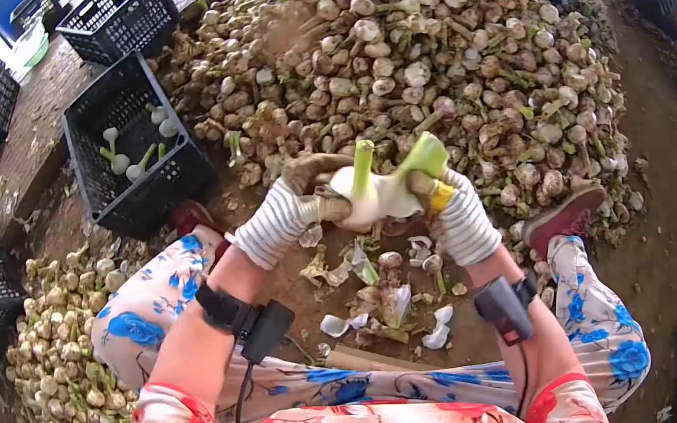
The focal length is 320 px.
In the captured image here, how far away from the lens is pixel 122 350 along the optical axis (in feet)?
0.975

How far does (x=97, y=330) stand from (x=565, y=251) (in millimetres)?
808

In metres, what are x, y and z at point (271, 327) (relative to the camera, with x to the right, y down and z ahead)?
(-0.069, 0.118, 0.310)

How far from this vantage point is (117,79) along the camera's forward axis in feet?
2.522

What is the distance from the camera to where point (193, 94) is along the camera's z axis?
836 mm

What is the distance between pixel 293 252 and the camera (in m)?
0.738

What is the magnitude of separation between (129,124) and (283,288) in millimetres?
700

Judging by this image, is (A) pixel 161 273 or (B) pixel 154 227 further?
(B) pixel 154 227

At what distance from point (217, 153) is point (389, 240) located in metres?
0.505

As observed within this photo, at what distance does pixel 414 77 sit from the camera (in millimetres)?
670

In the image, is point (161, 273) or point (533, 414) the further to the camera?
point (161, 273)

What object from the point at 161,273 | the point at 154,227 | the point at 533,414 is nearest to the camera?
the point at 533,414

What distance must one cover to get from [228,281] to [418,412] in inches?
8.59

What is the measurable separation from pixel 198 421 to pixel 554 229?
71.4cm

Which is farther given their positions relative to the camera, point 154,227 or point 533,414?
point 154,227

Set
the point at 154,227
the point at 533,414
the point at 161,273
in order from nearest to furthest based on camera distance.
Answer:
the point at 533,414 < the point at 161,273 < the point at 154,227

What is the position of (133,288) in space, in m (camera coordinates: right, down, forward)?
(-0.296, 0.106, 0.384)

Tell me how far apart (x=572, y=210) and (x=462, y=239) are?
0.460 meters

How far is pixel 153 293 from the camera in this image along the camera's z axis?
401mm

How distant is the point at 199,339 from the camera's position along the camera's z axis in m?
0.269

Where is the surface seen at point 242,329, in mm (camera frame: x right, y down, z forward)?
(-100, 120, 305)

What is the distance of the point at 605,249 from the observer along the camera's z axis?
64.7 cm

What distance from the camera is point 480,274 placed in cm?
32.2
